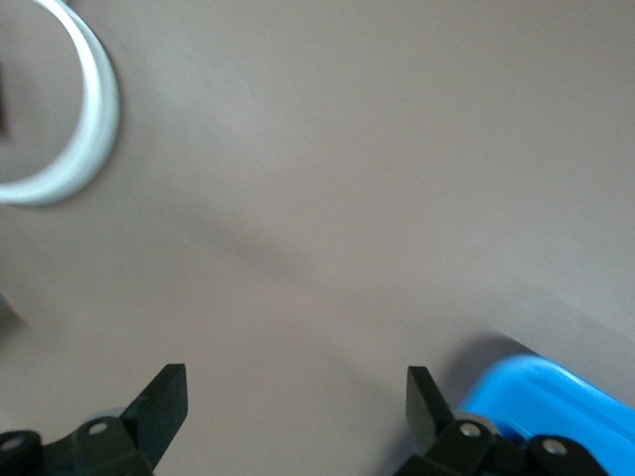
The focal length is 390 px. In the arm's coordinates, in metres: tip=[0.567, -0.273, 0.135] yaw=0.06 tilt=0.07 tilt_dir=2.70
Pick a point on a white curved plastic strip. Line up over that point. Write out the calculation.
White curved plastic strip: at (80, 161)
Spot straight below the gripper: (318, 310)
Gap right in the picture ~ -0.177 m
Gap up in the picture ~ 0.121 m
Picture right, in the arm's axes = (cos(yaw), sin(yaw)) = (cos(0.06), sin(0.06)) = (0.998, 0.060)
Picture up, in the arm's axes = (-sin(yaw), cos(yaw)) = (-0.060, 0.998)
Move = gap right * picture right + gap up * picture up = -0.177 * (0.998, 0.060) + 0.121 * (-0.060, 0.998) = (-0.184, 0.110) m
New position = tip + move = (0.567, -0.273) + (-0.184, 0.110) = (0.383, -0.163) m
Distance to move = sqrt((-0.184)**2 + 0.110**2) = 0.214 m
Lined up to begin with (within 0.02 m)? 0.214 >= 0.02, so no
